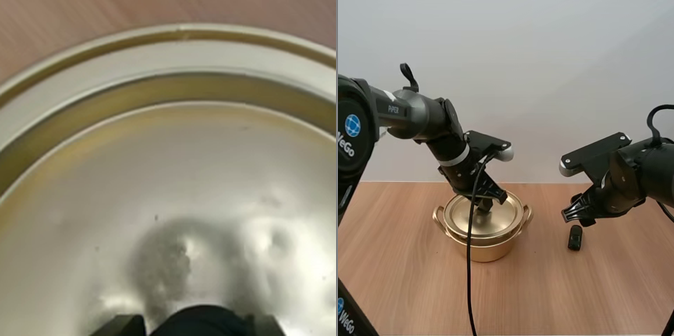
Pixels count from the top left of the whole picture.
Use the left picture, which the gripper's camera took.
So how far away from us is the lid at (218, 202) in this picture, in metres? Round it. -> ~0.15 metres.
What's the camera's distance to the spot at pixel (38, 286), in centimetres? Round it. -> ~15 centimetres.
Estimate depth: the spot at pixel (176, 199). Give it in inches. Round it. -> ~6 inches.
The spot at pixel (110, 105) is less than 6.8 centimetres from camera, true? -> No.
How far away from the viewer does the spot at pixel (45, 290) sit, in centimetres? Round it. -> ~15 centimetres.
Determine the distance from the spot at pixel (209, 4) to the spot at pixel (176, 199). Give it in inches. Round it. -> ~5 inches.
